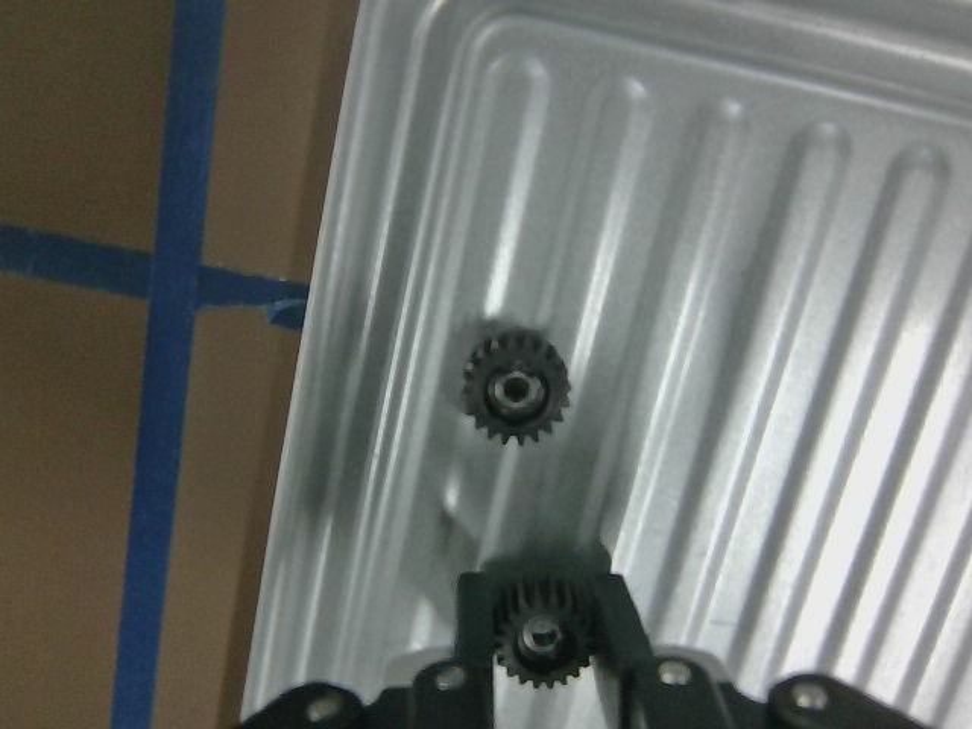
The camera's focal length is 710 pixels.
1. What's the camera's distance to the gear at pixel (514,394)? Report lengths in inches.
About 5.5 in
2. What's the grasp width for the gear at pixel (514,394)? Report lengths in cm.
About 2.0 cm
